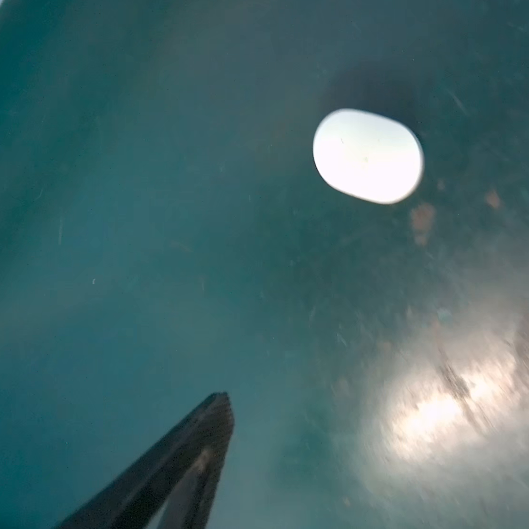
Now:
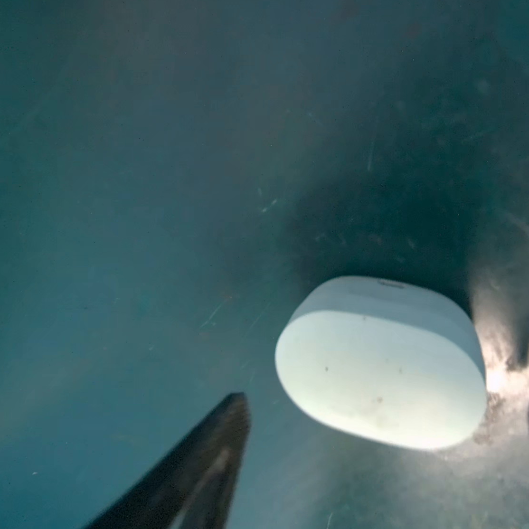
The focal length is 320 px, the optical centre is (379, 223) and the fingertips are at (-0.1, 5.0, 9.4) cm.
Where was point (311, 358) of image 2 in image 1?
[335, 134]
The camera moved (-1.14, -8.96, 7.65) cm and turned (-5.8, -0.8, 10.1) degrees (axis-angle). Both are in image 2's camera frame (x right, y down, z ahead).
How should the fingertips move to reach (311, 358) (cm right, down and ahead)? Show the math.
In image 1: (335, 134)
Lens distortion: small
With the camera's turn undone = (335, 134) rotated by (5.8, 0.8, -10.1) degrees = (320, 108)
Parallax in y = 108 - 358 = -250 px
Pixels from centre = 108 - 223 = -115 px
Depth = (focal length * move down - pixels from centre * move ahead) / parallax = (320 * (-8.96) - (-115) * 7.65) / (-250) = (-2867.2 - (-879.75)) / (-250) = -1987.45 / (-250) = 7.9 cm
Right of the camera: about -1.7 cm
Down from the camera: about 3.1 cm
From the fingertips = (right, down, depth) - fingertips = (-1.7, 3.1, 7.9) - (-0.1, 5.0, 9.4) = (-1.6, -1.9, -1.5) cm
Between the fingers? no
